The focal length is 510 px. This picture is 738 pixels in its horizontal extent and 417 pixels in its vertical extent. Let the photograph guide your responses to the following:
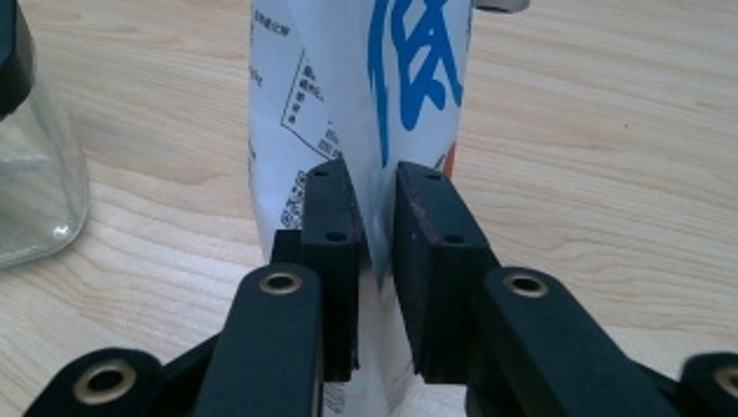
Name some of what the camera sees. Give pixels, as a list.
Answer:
- pouch [364,48]

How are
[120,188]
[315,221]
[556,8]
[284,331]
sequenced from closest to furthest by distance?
1. [284,331]
2. [315,221]
3. [120,188]
4. [556,8]

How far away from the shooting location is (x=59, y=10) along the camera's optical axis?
1.111ft

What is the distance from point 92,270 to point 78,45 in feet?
0.622

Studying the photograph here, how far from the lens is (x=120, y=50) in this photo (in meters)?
0.305

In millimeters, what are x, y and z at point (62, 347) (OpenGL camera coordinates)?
(-105, -48, -167)

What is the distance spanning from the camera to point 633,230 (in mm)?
220

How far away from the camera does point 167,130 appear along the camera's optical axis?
25.2 cm

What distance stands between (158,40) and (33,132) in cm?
17.3

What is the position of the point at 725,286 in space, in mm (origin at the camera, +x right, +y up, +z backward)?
(134, -29, -202)

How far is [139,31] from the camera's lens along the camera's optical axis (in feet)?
1.054

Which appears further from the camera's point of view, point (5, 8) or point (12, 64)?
point (5, 8)

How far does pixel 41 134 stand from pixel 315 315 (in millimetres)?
153

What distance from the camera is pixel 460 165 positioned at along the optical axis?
0.244 meters

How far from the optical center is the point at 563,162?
0.248 meters

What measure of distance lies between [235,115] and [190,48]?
0.083 m

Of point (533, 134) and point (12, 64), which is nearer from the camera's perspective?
point (12, 64)

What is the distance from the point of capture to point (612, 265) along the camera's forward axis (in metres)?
0.207
